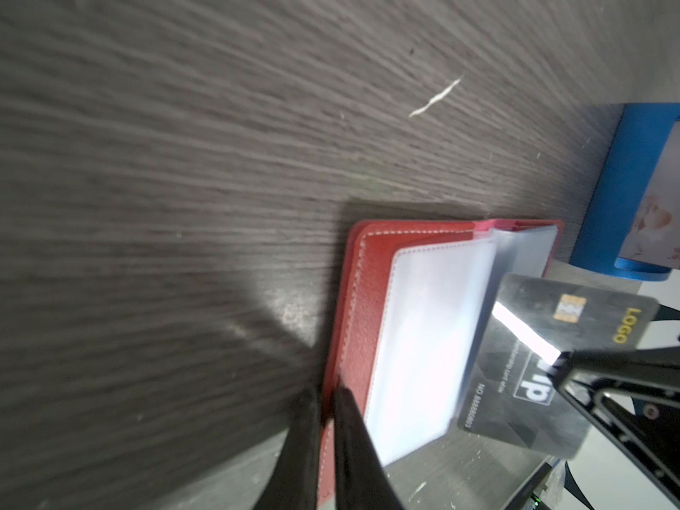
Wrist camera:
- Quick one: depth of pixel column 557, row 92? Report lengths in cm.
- About 13.0 cm.
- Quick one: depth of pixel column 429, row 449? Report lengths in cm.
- About 17.5 cm.
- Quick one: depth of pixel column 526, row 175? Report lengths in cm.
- About 13.8 cm.
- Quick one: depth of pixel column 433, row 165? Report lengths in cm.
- About 9.5 cm.
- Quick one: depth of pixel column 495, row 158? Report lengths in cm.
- About 11.6 cm.
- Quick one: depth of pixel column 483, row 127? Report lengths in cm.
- About 10.4 cm.
